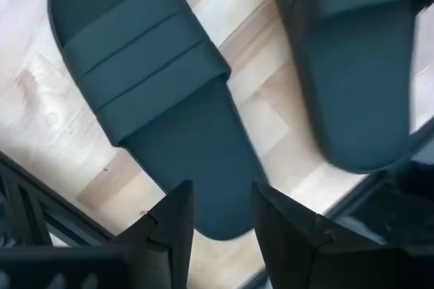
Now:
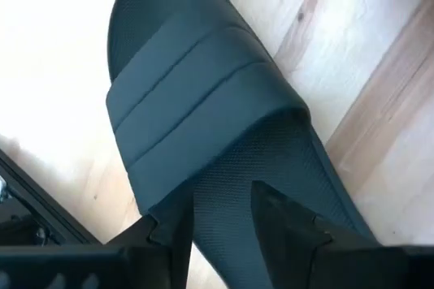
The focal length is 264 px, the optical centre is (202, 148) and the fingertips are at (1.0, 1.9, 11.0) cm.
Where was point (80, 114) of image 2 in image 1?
out of view
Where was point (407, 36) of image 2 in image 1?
[252, 18]
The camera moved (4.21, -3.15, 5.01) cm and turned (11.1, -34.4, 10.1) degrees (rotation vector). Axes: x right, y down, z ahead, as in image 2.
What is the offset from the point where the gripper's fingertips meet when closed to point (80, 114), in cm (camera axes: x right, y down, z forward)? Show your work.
Same point in image 1: out of view, so can't triangulate
Depth ≈ 22.2 cm
Right of the camera = (x - centre x) × depth / focal length = (80 - 202) × 22.2 / 264 = -10.3 cm
Down from the camera = (y - centre y) × depth / focal length = (114 - 148) × 22.2 / 264 = -2.9 cm
Offset = (right, down, depth) - fingertips = (-10.3, -2.9, 22.2) - (1.0, 1.9, 11.0) = (-11.3, -4.8, 11.2) cm
Between the fingers? no
